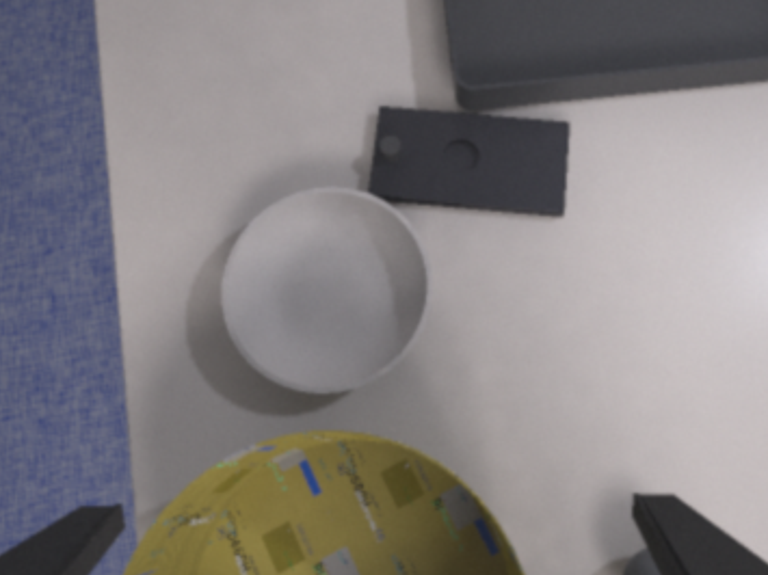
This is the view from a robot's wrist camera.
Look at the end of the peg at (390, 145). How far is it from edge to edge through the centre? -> 12 mm
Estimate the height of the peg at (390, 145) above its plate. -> 10 mm
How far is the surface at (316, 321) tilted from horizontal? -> 0°
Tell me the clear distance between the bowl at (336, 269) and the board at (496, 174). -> 13 mm
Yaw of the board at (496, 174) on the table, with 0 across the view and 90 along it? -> 7°
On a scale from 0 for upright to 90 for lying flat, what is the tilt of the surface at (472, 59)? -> 90°
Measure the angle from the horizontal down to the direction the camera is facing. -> 76°
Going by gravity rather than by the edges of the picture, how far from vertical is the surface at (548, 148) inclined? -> 90°
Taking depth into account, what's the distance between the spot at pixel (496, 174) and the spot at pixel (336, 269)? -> 111 mm
